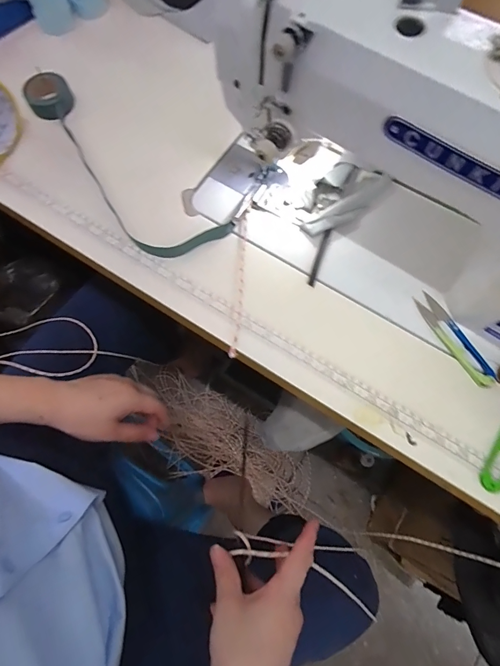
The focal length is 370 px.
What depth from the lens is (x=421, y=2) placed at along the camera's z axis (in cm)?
25.1

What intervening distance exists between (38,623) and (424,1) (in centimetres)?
50.0

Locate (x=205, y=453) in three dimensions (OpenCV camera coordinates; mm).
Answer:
(-121, 328, 1003)

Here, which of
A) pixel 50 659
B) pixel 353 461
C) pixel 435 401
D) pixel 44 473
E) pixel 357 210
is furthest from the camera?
pixel 353 461

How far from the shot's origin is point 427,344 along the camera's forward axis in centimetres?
41.6

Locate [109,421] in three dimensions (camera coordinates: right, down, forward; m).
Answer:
(-0.161, 0.101, 0.421)

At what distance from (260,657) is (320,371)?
0.829 feet

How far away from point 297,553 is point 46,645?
21.5 cm

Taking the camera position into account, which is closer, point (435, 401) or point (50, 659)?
point (50, 659)

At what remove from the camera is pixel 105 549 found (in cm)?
38.3

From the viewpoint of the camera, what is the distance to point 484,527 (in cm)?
53.7

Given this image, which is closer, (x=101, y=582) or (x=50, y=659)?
(x=50, y=659)

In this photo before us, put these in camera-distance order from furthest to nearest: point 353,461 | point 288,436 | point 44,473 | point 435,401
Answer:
1. point 353,461
2. point 288,436
3. point 435,401
4. point 44,473

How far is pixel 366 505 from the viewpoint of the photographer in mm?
1049

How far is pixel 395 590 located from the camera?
38.08 inches

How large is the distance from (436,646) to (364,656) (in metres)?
0.18

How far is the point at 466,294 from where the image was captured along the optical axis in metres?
0.39

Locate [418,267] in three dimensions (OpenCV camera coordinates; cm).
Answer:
(20.4, -7.9, 44.5)

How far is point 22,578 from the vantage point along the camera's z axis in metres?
0.26

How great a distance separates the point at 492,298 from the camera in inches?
14.03

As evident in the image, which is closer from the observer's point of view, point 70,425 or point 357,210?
point 70,425

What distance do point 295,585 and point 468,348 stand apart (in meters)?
0.30

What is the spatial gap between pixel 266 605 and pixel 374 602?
29.9 cm
